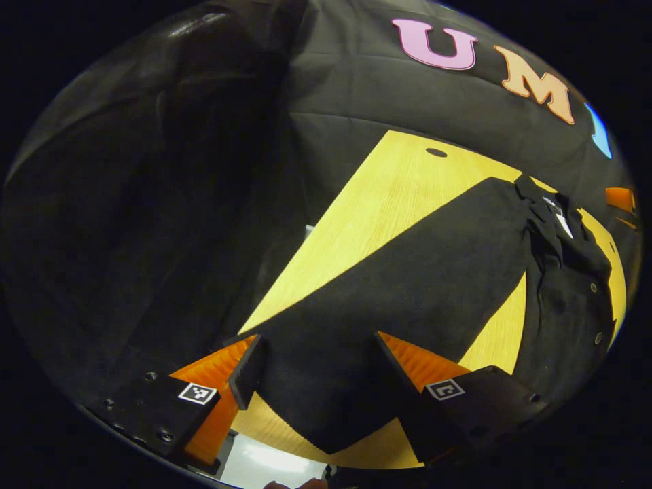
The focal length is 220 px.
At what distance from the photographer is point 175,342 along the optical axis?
35.1cm

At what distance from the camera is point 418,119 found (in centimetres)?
57.6

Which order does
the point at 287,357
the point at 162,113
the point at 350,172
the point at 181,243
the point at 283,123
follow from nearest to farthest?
the point at 287,357
the point at 162,113
the point at 181,243
the point at 283,123
the point at 350,172

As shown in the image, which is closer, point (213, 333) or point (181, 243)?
point (181, 243)

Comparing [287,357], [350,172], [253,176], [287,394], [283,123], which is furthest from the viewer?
[350,172]

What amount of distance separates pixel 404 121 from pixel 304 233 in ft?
2.444

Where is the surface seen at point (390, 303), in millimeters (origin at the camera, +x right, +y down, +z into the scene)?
(51, 53, 159)

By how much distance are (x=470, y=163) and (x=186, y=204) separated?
0.642 metres

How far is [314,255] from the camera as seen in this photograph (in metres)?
0.196

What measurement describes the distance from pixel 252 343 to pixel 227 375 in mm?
38

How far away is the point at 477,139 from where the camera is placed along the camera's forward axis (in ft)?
1.692

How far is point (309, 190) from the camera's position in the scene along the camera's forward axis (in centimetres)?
97.4

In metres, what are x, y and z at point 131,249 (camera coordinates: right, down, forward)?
(-0.305, 0.008, 0.234)

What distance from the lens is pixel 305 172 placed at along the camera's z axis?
905 mm

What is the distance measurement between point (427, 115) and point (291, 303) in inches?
30.58

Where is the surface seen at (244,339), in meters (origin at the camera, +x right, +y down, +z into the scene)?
(-0.057, 0.076, 0.131)

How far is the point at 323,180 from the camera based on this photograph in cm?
90.8

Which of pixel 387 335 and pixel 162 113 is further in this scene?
pixel 162 113

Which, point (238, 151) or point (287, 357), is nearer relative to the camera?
point (287, 357)

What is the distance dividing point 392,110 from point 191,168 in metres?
0.669

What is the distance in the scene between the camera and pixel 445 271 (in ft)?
0.588

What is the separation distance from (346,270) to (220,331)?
0.549 metres

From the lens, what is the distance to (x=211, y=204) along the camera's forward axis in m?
0.430
